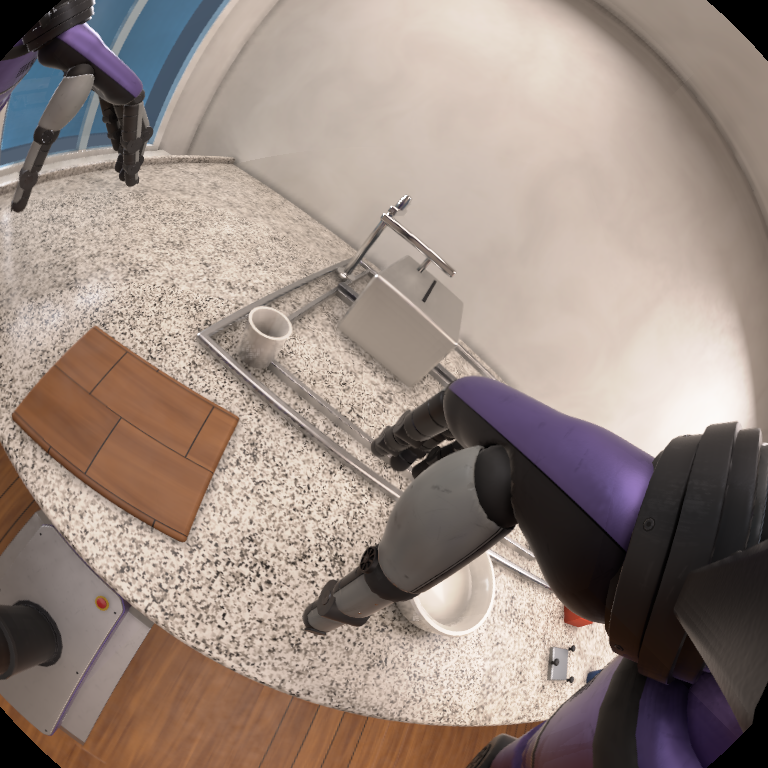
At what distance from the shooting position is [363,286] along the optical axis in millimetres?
1032

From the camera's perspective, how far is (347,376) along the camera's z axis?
686 millimetres

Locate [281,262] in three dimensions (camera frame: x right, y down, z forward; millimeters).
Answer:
(-303, -359, 810)

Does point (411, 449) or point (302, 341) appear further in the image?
point (302, 341)

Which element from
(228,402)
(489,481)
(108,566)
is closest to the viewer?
(489,481)

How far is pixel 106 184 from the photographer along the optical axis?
0.501 meters

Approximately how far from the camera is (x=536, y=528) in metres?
0.086

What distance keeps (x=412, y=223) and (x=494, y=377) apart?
2.396ft

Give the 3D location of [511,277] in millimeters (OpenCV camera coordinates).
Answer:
(519, -434, 1104)

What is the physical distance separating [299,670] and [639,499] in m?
0.435

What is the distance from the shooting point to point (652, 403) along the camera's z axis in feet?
3.748

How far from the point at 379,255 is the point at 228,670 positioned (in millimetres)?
1823

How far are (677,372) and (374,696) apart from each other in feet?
5.740

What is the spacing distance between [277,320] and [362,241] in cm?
82.6

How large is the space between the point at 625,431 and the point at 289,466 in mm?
1688

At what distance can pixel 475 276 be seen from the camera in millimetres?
1148

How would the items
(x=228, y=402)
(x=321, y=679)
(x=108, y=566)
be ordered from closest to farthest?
(x=108, y=566) < (x=321, y=679) < (x=228, y=402)

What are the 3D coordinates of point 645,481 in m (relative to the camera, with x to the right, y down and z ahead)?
(0.079, 0.030, 0.064)

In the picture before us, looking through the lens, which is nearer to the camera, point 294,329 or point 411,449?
point 411,449

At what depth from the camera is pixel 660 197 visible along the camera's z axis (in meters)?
0.687

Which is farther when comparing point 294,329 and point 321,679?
point 294,329

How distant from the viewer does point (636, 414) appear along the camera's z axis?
1204mm

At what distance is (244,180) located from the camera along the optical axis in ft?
3.428
